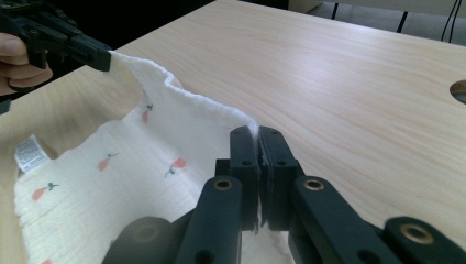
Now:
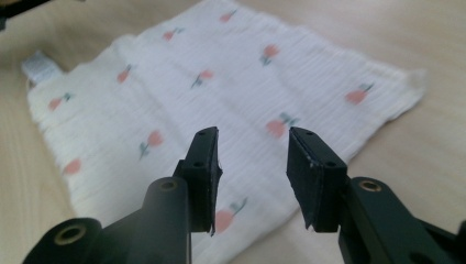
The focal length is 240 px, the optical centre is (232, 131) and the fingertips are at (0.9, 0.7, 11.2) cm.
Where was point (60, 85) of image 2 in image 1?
[46, 173]
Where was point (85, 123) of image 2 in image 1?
[63, 216]
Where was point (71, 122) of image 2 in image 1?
[51, 215]
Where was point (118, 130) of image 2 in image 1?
[92, 224]
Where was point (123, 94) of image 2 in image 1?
[102, 183]
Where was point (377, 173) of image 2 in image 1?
out of view
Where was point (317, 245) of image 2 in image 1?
out of view
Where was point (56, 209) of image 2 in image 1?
out of view
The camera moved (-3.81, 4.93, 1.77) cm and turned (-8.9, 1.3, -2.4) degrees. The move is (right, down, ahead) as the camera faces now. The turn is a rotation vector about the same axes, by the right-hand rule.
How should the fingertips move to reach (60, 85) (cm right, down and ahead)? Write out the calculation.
In image 1: (46, 173)
Lens distortion: small
Corrected for the turn = (46, 173) rotated by (8.9, -1.3, 2.4) degrees = (39, 128)
Parallax in y = 128 - 85 = 43 px
Pixels from centre = 128 - 131 = -3 px
Depth = (focal length * move down - pixels from centre * move ahead) / parallax = (240 * 4.93 - (-3) * 1.77) / 43 = (1183.2 - (-5.31)) / 43 = 1188.51 / 43 = 27.6 cm
Right of the camera: about -20.0 cm
Down from the camera: about -5.4 cm
From the fingertips = (right, down, depth) - fingertips = (-20.0, -5.4, 27.6) - (0.9, 0.7, 11.2) = (-20.9, -6.1, 16.4) cm
Would closing now pinch that exact spot? no
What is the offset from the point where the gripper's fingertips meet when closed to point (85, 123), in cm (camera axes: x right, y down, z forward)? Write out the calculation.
In image 1: (63, 216)
Lens distortion: small
Corrected for the turn = (63, 216) rotated by (8.9, -1.3, 2.4) degrees = (59, 170)
Parallax in y = 170 - 123 = 47 px
Pixels from centre = 170 - 131 = 39 px
Depth = (focal length * move down - pixels from centre * move ahead) / parallax = (240 * 4.93 - 39 * 1.77) / 47 = (1183.2 - 69.03) / 47 = 1114.17 / 47 = 23.7 cm
Right of the camera = (x - centre x) * depth / focal length = (85 - 232) * 23.7 / 240 = -14.5 cm
Down from the camera = (y - centre y) * depth / focal length = (123 - 131) * 23.7 / 240 = -0.8 cm
From the fingertips = (right, down, depth) - fingertips = (-14.5, -0.8, 23.7) - (0.9, 0.7, 11.2) = (-15.4, -1.5, 12.5) cm
Would closing now pinch that exact spot? no
